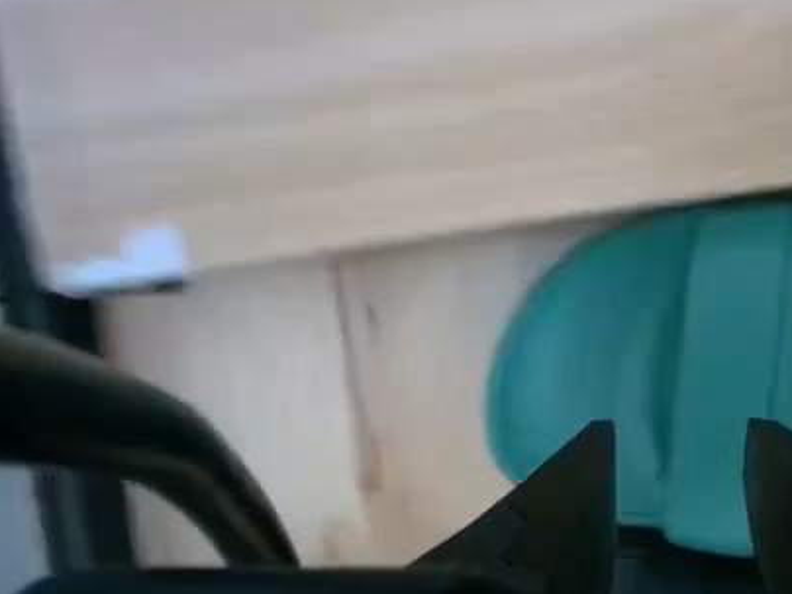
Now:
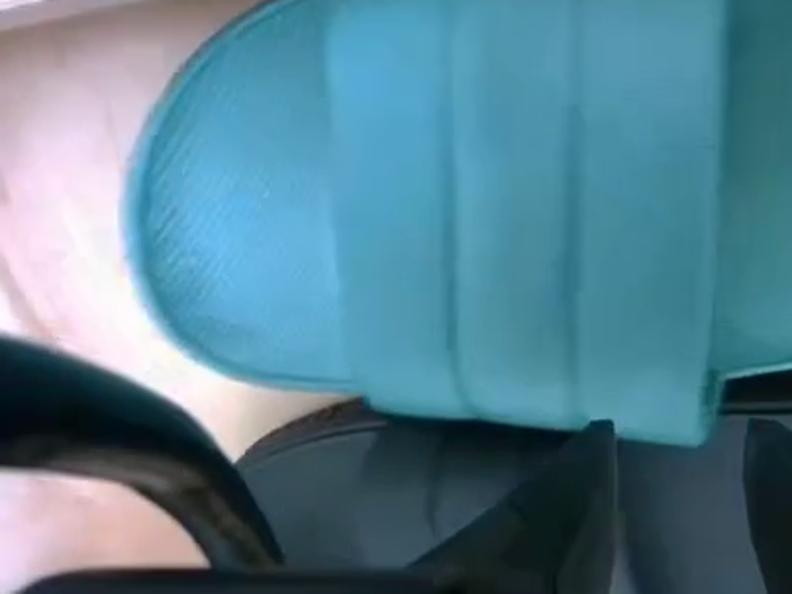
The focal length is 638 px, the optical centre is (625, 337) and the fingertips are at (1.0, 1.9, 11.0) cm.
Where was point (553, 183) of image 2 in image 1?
out of view
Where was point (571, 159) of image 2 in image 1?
out of view
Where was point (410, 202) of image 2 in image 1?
[741, 383]
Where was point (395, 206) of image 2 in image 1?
[728, 384]
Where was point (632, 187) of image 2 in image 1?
out of view
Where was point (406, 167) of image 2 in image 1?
[743, 357]
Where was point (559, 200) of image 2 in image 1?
out of view
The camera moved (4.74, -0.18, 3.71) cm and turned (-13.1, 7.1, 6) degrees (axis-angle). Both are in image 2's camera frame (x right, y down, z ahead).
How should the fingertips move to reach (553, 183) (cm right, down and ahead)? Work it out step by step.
In image 1: out of view, so can't triangulate
Estimated depth ≈ 10.8 cm
Right of the camera = (x - centre x) · depth / focal length = (553 - 625) · 10.8 / 638 = -1.2 cm
Down from the camera = (y - centre y) · depth / focal length = (183 - 337) · 10.8 / 638 = -2.6 cm
From the fingertips = (right, down, depth) - fingertips = (-1.2, -2.6, 10.8) - (1.0, 1.9, 11.0) = (-2.2, -4.5, -0.2) cm
If I closed now, would that point be between the fingertips? no
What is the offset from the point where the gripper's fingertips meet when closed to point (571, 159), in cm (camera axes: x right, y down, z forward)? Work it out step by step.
In image 1: out of view, so can't triangulate
Estimated depth ≈ 10.6 cm
Right of the camera = (x - centre x) · depth / focal length = (571 - 625) · 10.6 / 638 = -0.9 cm
Down from the camera = (y - centre y) · depth / focal length = (159 - 337) · 10.6 / 638 = -3.0 cm
From the fingertips = (right, down, depth) - fingertips = (-0.9, -3.0, 10.6) - (1.0, 1.9, 11.0) = (-1.9, -4.9, -0.4) cm
If I closed now, would that point be between the fingertips? no
